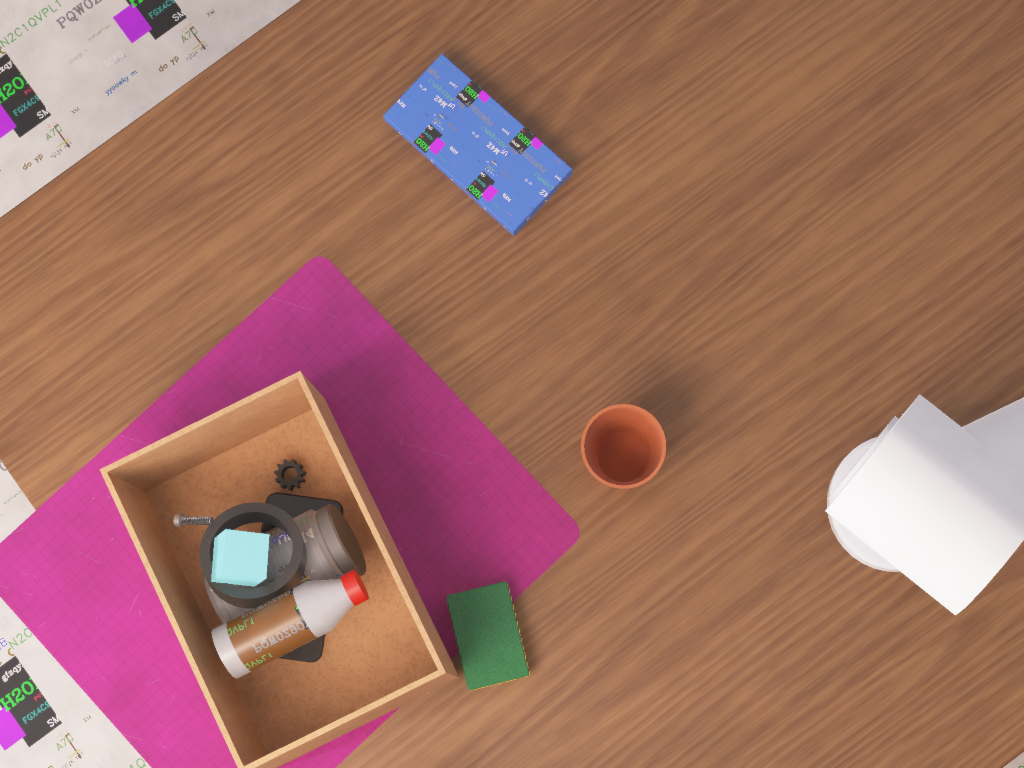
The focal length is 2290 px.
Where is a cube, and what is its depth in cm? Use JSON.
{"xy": [240, 558], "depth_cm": 204.1}
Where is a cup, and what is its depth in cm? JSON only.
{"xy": [623, 446], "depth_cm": 220.2}
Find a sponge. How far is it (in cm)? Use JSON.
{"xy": [487, 635], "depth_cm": 216.0}
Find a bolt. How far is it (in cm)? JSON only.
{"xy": [191, 520], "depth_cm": 209.9}
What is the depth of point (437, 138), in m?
2.238
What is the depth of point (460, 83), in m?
2.245
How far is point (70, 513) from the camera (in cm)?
222.1
